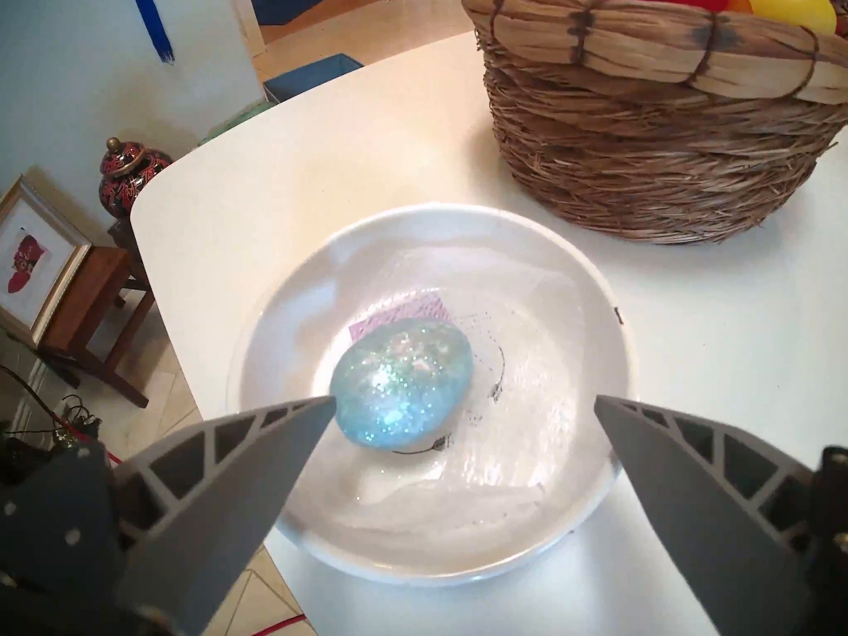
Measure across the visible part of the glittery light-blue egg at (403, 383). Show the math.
Real span ≈ 4.0 cm
Edge pixels: (376, 328), (428, 434)
Span in pixels = √((428 - 376)² + (434 - 328)²) = 118 px
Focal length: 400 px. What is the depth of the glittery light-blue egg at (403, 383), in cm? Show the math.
Depth = focal length · real span / span in pixels = 400 · 4.0 / 118 = 13.6 cm
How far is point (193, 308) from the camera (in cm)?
21.0
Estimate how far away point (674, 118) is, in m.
0.151
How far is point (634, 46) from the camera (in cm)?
13.1
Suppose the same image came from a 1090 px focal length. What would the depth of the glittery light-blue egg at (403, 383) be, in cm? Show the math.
Depth = focal length · real span / span in pixels = 1090 · 4.0 / 118 = 36.9 cm
